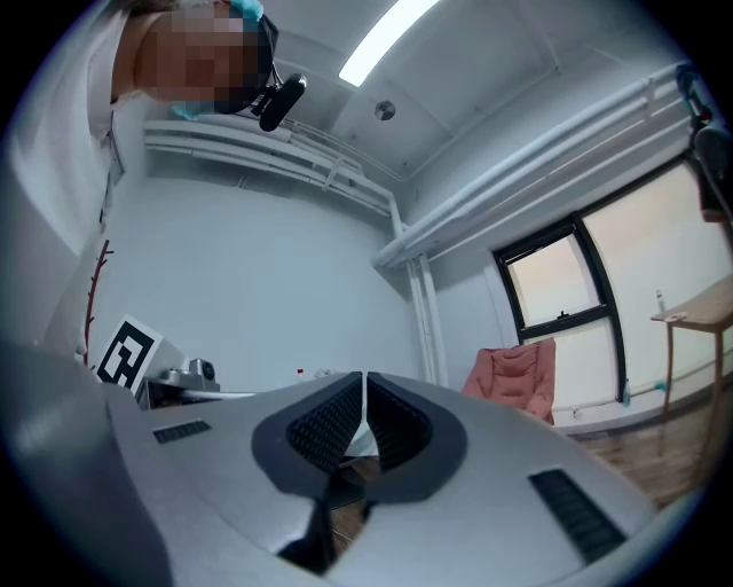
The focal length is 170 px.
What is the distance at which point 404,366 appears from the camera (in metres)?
1.812

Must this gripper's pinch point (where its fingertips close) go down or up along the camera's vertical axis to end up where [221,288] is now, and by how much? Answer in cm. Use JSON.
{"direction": "up", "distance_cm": 6.1}

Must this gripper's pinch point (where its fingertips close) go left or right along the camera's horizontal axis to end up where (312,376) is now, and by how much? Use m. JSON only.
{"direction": "left", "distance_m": 0.440}

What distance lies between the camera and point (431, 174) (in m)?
1.809

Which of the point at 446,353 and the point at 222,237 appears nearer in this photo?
the point at 222,237

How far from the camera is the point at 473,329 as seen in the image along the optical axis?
148.4 centimetres

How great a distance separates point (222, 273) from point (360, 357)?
1.372 metres

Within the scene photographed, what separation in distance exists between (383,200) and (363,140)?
2.572 feet

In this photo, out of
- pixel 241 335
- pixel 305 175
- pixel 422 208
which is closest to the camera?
pixel 241 335

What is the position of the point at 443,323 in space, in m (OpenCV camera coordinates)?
(0.815, 0.376, 1.764)

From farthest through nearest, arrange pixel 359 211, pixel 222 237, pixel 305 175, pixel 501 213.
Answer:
pixel 359 211 > pixel 305 175 > pixel 501 213 > pixel 222 237

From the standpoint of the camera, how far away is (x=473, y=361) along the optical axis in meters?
1.426

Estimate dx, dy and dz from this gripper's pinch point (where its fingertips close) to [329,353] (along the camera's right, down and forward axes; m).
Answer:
(-0.328, 0.492, 1.279)

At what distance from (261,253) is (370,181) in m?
1.369

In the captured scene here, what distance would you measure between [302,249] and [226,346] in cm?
107.0

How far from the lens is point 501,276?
1.460 m

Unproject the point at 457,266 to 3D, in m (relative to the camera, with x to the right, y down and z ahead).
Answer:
(0.942, -0.242, 1.700)

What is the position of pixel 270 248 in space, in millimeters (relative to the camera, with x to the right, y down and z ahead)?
(-881, -370, 1404)

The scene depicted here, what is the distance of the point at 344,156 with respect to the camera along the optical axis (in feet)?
5.306

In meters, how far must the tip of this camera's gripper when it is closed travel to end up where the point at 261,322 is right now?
1.341

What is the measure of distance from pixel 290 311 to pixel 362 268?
0.944m

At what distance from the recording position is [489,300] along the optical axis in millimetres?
1390

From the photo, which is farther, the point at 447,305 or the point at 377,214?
the point at 377,214

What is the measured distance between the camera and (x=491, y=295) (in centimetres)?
137.8

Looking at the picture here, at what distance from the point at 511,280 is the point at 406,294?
1250 mm

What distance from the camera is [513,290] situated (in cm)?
142.1
